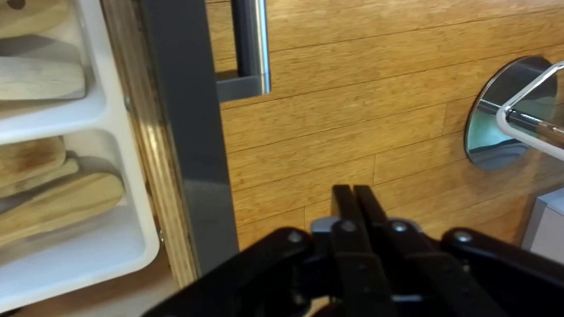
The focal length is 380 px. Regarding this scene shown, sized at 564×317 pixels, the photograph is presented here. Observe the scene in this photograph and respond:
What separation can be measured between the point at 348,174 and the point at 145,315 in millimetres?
1350

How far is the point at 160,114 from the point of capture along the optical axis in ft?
0.59

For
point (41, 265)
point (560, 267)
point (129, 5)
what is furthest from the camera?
point (41, 265)

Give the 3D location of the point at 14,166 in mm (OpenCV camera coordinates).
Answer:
(-146, 4, 207)

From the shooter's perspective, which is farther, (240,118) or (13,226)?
(240,118)

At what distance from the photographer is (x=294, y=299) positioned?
0.399 ft

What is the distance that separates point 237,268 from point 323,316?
0.03m

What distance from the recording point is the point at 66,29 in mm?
200

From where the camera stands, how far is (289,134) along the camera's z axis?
1224mm

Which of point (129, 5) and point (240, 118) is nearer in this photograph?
point (129, 5)

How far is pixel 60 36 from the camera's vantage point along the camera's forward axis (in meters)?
0.20

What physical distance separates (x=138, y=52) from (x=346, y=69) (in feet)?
3.67

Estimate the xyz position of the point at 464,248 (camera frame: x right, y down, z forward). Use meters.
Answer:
(0.054, 0.027, 0.113)

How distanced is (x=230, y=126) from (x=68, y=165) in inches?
34.81

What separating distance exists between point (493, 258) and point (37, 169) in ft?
0.74

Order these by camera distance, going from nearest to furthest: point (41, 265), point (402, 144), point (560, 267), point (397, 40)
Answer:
point (560, 267) → point (41, 265) → point (397, 40) → point (402, 144)

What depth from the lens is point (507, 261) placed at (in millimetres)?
105

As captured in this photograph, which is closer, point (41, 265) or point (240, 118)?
point (41, 265)

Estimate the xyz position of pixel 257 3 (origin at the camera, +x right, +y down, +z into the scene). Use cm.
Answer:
(-1.3, -7.9, 19.6)

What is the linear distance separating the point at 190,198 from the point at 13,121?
9.6 centimetres

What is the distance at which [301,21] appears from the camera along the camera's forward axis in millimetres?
1103

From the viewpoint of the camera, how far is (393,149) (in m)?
1.46

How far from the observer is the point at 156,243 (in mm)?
236
